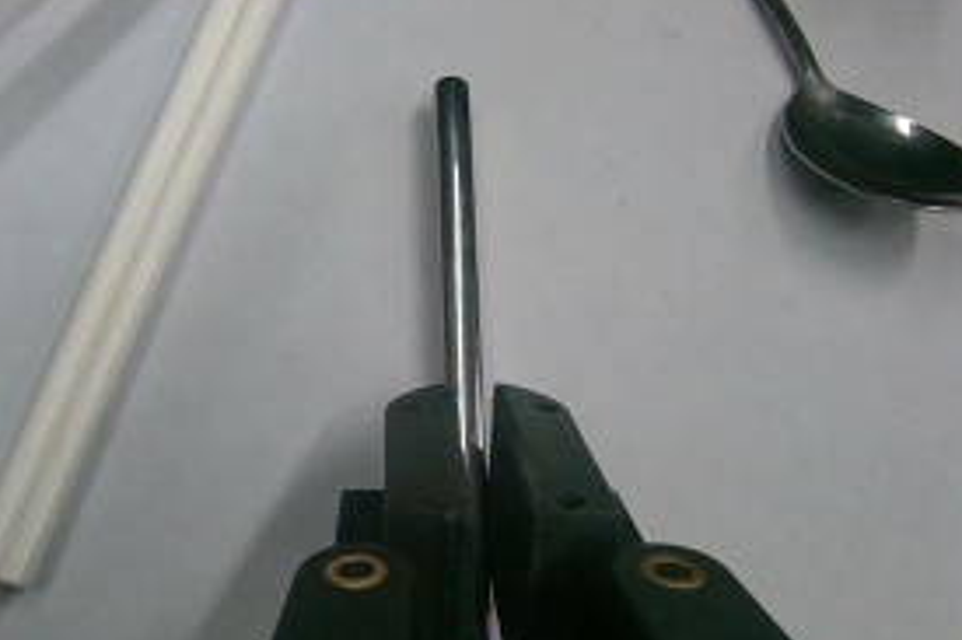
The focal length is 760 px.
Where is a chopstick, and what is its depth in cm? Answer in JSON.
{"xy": [40, 473], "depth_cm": 10.4}
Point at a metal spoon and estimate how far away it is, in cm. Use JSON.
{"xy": [890, 159], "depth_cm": 14.8}
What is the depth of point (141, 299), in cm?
11.9
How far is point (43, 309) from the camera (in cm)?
11.6
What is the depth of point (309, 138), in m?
0.140
